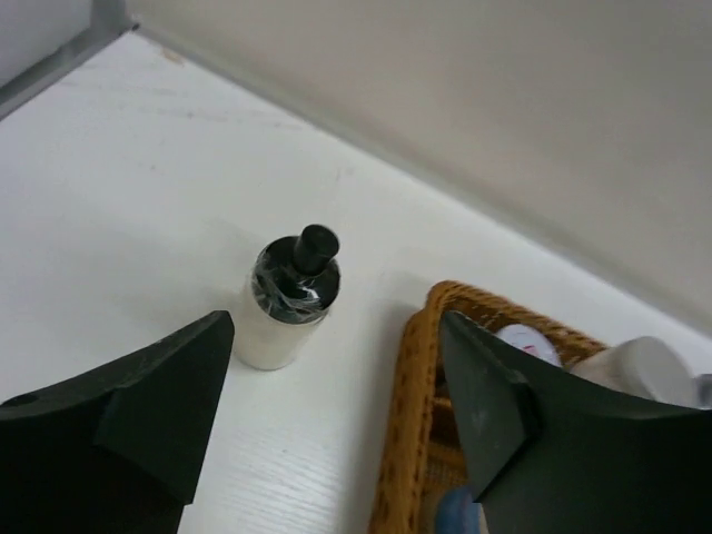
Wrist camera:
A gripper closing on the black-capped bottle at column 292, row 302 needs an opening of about 0.06 m.
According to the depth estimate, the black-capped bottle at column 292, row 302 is 0.27 m from the camera.
